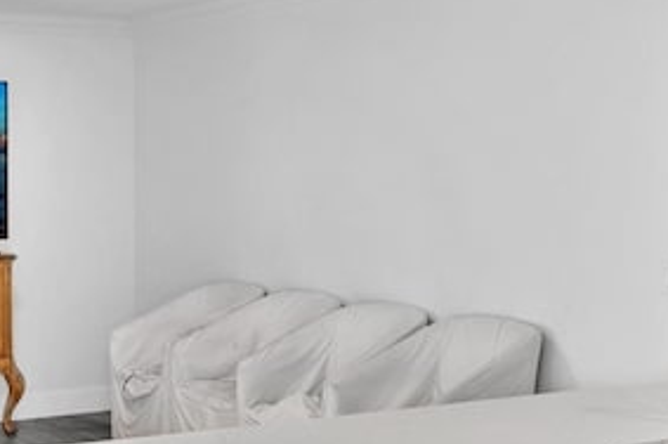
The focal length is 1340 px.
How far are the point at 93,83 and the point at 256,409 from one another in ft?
9.55

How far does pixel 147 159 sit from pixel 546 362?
11.4 ft

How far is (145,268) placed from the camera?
26.4 feet

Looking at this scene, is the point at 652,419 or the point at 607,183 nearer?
the point at 652,419

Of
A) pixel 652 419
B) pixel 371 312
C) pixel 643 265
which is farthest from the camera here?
pixel 371 312

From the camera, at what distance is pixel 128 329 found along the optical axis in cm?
687

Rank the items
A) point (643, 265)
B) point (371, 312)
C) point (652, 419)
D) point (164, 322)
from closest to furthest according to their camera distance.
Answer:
1. point (652, 419)
2. point (643, 265)
3. point (371, 312)
4. point (164, 322)

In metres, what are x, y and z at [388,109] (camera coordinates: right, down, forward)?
(0.24, -0.50, 6.00)

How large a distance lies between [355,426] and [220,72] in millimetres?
4429

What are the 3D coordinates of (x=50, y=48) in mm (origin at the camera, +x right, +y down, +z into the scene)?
(-1667, -1025, 7771)

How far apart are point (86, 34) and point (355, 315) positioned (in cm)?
298

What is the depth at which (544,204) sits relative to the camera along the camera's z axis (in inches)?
206

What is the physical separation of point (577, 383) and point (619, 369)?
0.74 feet

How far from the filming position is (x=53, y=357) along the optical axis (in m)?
7.86

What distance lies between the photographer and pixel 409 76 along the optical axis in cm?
586

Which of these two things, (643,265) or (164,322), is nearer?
(643,265)

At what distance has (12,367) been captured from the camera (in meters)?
7.32

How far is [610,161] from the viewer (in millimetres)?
4945

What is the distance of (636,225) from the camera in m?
4.85

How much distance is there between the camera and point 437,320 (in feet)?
18.9

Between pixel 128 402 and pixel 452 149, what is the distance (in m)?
2.26

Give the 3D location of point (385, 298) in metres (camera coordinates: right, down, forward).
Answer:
(0.23, 0.34, 6.04)
